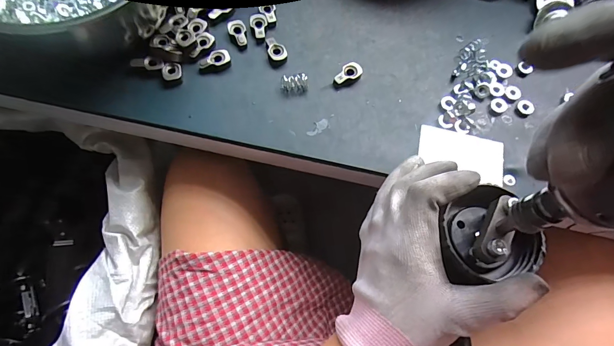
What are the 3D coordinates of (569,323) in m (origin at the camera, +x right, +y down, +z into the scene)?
(0.256, 0.146, 0.329)

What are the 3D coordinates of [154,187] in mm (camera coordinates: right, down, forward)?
(-170, 17, 377)

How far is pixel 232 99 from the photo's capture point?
31.5 cm

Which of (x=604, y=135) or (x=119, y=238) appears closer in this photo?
(x=604, y=135)

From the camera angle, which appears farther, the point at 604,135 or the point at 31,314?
the point at 31,314

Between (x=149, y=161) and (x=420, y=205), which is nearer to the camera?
(x=420, y=205)

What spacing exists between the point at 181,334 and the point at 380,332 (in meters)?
0.205

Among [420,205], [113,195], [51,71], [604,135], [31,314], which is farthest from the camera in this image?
[31,314]

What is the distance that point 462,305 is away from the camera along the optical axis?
8.12 inches

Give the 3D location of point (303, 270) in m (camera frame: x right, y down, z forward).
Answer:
(-0.004, 0.113, 0.393)

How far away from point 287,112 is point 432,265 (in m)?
0.181

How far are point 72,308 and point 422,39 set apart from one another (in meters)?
0.425

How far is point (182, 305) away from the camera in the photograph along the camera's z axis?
1.075 ft

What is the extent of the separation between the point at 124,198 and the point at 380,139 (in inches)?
10.26

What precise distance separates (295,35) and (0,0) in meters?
0.252

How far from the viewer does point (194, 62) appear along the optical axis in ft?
1.054

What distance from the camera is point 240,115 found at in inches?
12.20

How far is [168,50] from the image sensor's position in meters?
0.311

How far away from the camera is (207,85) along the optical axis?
318 millimetres

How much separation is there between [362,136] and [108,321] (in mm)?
291

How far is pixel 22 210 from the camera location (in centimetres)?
40.6

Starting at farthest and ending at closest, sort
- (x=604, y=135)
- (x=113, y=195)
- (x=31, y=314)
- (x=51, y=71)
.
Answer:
(x=31, y=314) → (x=113, y=195) → (x=51, y=71) → (x=604, y=135)

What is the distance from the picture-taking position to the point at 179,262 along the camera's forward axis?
33.1cm
